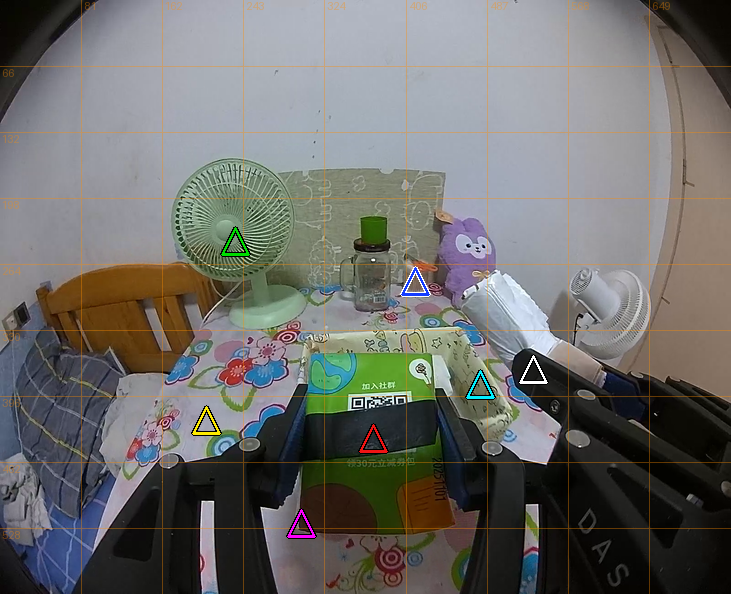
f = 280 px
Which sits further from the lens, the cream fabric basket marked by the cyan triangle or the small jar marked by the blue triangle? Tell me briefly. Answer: Farther: the small jar
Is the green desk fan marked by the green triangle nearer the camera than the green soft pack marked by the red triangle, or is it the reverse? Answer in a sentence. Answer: That's the green soft pack.
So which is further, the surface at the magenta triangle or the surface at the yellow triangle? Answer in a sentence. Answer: The surface at the yellow triangle is farther.
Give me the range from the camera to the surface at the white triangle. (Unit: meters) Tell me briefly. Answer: 0.101 m.
